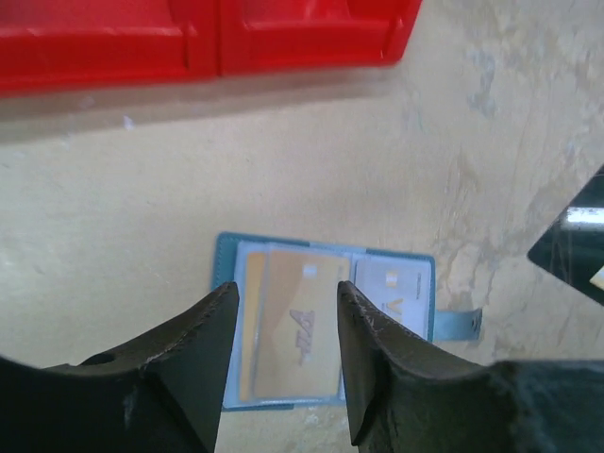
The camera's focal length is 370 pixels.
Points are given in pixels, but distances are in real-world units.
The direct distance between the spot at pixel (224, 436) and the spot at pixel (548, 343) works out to 282 mm.
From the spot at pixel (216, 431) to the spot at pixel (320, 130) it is 189 mm.
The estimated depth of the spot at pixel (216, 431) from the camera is 112 mm.
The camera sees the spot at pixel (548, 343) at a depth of 318 mm.
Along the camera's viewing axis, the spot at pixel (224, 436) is 211 mm out.
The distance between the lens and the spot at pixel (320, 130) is 245 mm.
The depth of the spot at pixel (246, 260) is 219 mm.
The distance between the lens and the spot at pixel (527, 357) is 308 mm.
